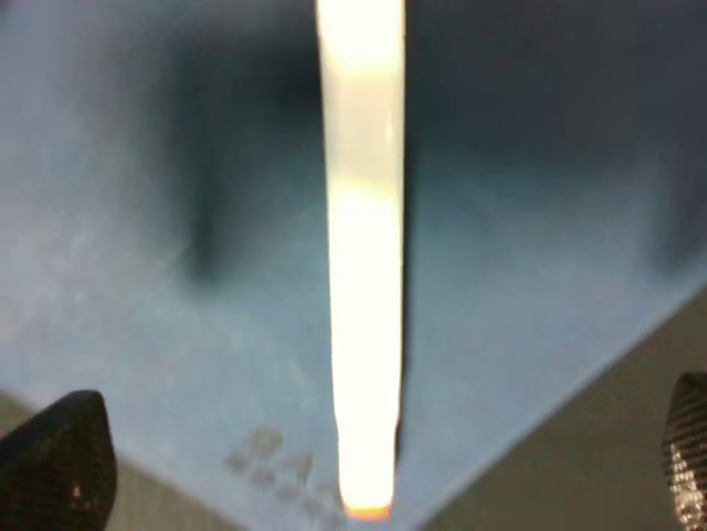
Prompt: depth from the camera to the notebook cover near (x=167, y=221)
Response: Maybe 5.9 in.

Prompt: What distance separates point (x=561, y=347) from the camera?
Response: About 6.7 in from the camera.

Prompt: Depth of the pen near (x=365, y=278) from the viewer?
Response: It's roughly 5.8 in from the lens.

